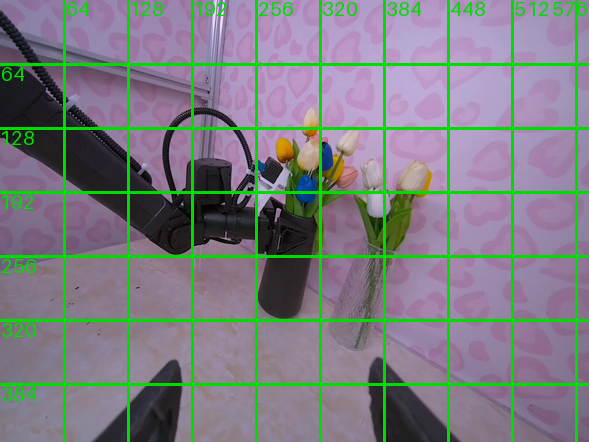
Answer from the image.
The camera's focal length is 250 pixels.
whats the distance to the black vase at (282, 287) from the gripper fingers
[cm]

41.3

